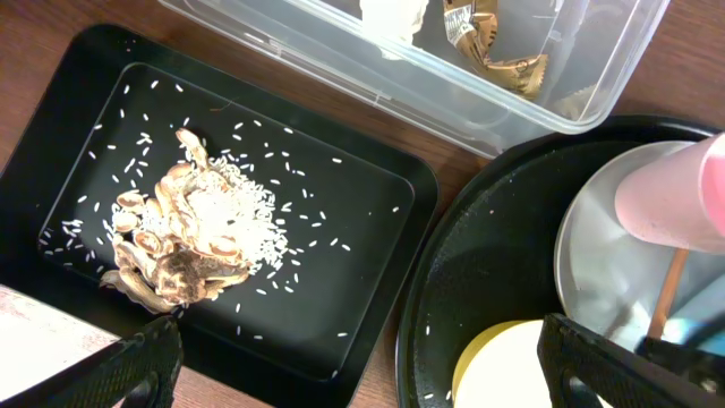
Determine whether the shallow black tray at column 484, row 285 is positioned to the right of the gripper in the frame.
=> yes
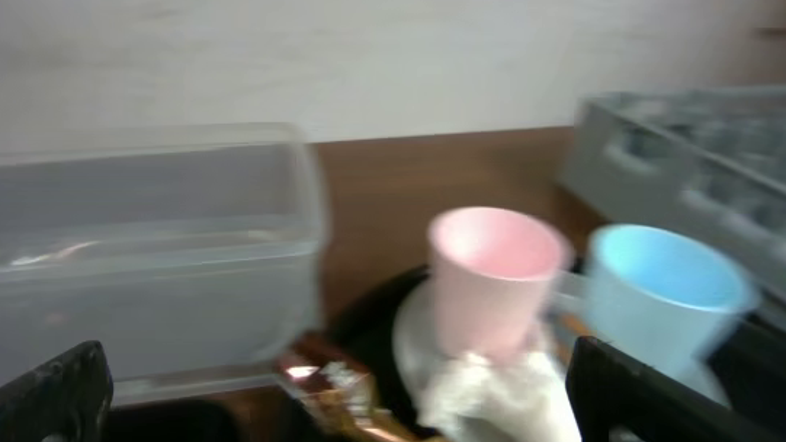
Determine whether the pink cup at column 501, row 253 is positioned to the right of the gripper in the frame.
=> yes
